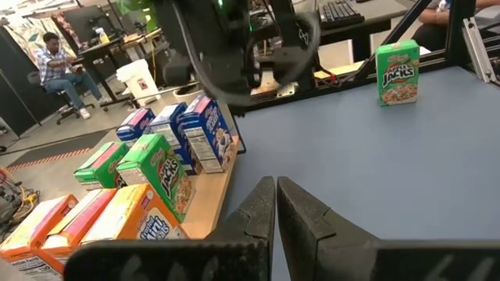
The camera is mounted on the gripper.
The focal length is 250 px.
Find the blue box @ (212, 144) in the image. Is the orange cereal box @ (21, 252) to the right or left of it?
left
Quick one: in the image, is the green cereal box @ (398, 55) right of the blue box @ (212, 144) or left of it?
right
The orange cereal box @ (21, 252) is staying where it is; to get the blue box @ (212, 144) there, must it go farther from the camera or closer to it?
closer
Relative to where the orange cereal box @ (21, 252) is, is the green cereal box @ (398, 55) closer to the lens or farther from it?
farther
